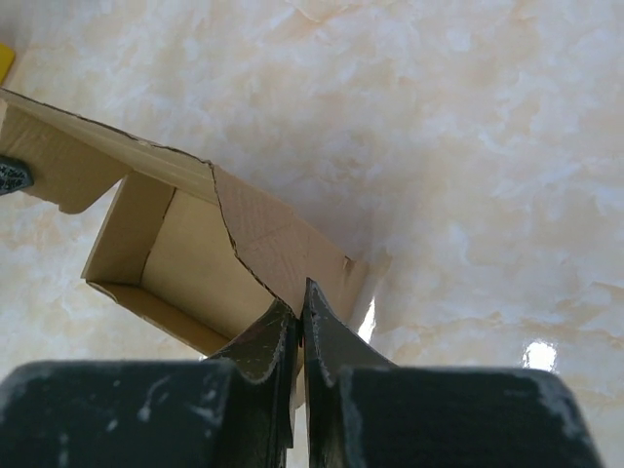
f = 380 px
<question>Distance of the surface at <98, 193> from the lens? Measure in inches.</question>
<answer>10.1 in from the camera.</answer>
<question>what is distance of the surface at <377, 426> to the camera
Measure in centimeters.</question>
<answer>Close to 3.1 cm.</answer>
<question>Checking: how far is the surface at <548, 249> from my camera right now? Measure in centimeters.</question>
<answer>Looks like 23.0 cm.</answer>
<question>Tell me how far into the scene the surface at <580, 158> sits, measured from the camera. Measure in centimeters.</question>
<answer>Estimated at 23.3 cm.</answer>
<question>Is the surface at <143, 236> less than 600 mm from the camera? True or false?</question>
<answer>True.</answer>
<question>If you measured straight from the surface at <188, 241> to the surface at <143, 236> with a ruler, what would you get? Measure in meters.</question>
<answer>Just about 0.035 m.</answer>
